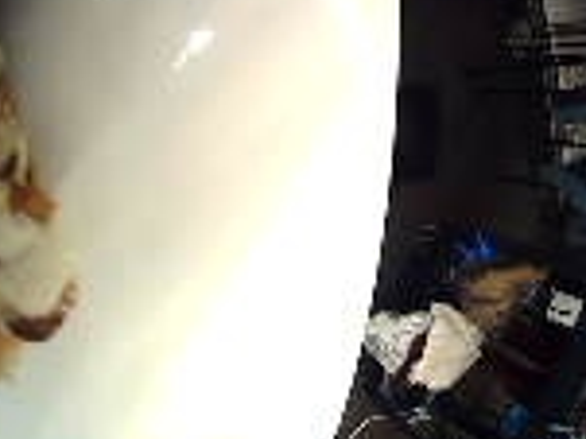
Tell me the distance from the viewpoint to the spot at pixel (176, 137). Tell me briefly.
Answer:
Maybe 10.5 cm.
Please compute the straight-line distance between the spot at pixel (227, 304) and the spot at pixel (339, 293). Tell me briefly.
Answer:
Looks like 5.4 cm.
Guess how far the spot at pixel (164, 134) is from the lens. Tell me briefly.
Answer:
That's 10.3 cm.
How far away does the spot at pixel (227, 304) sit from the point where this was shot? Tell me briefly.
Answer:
Estimated at 12.7 cm.
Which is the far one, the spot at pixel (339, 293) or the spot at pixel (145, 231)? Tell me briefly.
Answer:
Looks like the spot at pixel (339, 293).
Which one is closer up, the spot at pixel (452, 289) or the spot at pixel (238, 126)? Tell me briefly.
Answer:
The spot at pixel (238, 126) is the nearer one.
